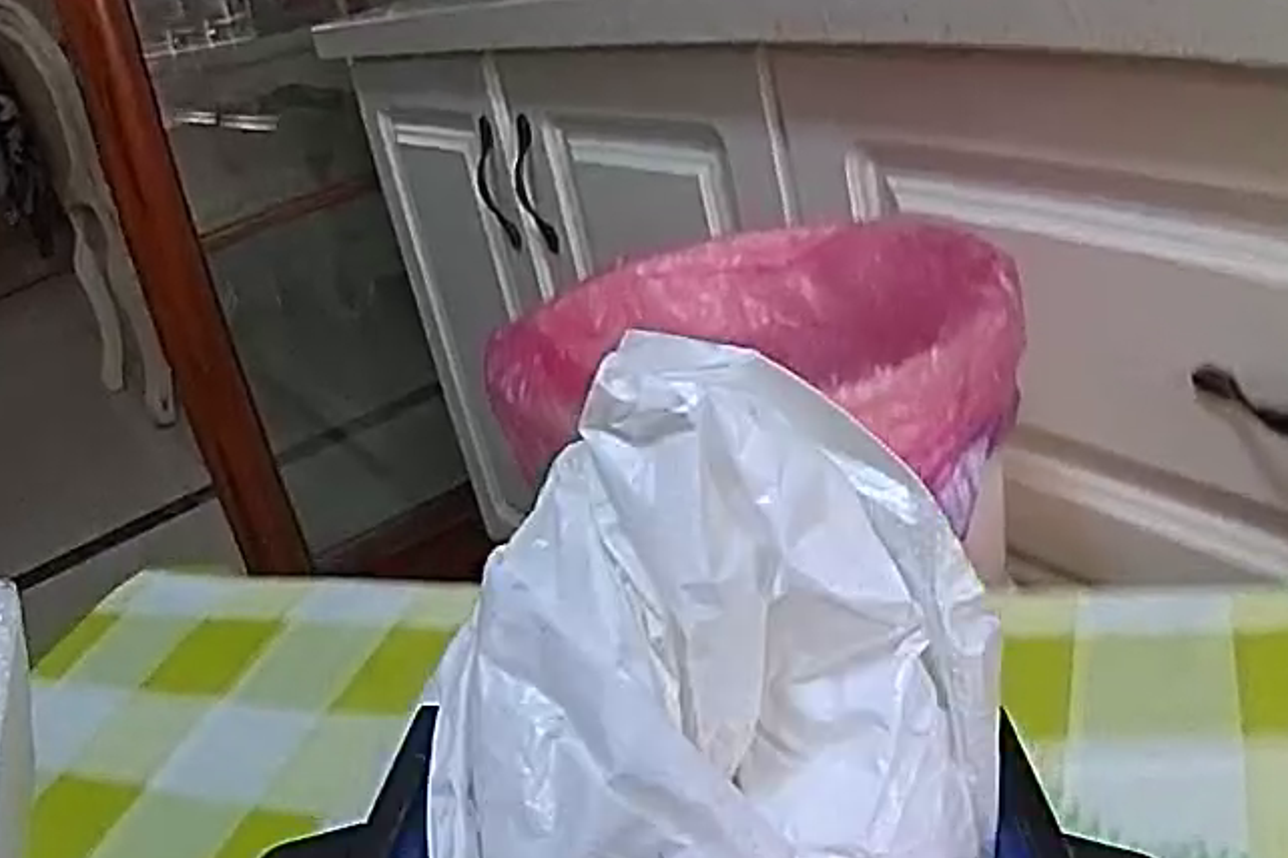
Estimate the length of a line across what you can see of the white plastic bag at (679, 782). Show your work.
Physical size ≈ 4.8 cm
Edge pixels: (432, 782), (996, 782)
Size in pixels = 996 - 432 = 564 px
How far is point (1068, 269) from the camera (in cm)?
63.3
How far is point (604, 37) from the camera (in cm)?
84.5
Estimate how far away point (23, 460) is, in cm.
262.6
